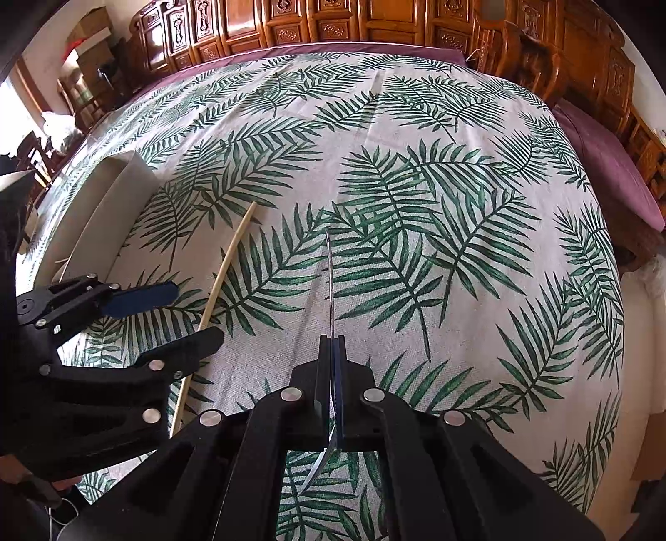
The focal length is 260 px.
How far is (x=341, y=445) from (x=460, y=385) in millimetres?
96

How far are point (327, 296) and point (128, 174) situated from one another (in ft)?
0.789

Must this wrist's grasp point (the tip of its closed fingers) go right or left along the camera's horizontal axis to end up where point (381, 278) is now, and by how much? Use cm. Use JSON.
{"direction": "right", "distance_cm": 3.0}

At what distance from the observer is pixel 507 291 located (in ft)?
0.481

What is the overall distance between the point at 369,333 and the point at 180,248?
167mm

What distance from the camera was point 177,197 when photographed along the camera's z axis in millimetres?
219

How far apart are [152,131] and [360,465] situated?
53.9 cm

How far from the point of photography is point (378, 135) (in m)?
0.219

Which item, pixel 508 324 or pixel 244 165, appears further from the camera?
pixel 244 165

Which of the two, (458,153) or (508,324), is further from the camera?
(458,153)

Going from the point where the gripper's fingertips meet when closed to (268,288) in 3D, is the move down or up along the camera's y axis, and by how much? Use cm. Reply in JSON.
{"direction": "up", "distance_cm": 3.2}

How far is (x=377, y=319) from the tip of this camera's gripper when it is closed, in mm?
36

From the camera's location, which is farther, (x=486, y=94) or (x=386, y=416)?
(x=486, y=94)

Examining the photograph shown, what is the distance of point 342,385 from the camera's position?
8.6cm

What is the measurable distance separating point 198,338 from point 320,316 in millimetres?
73

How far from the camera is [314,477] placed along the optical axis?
11.6 cm

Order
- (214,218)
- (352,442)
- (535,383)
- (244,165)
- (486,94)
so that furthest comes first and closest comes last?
(486,94) → (244,165) → (214,218) → (535,383) → (352,442)

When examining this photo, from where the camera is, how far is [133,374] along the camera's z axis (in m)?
0.080

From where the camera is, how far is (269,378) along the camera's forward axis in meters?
0.143

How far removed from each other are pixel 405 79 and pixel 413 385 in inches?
15.28

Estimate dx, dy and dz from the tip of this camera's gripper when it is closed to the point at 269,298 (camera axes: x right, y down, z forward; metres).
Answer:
(-0.042, -0.025, 0.034)

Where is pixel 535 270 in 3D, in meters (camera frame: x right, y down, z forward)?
(0.154, -0.008, 0.149)

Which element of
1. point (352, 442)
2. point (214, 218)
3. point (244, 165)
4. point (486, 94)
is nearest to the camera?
point (352, 442)

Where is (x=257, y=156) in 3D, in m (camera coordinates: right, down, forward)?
(-0.073, -0.122, 0.223)

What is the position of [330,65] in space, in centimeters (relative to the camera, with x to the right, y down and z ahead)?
(-0.2, -36.4, 32.0)

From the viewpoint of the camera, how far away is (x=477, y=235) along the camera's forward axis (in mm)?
165

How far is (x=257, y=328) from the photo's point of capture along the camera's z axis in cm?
15.6
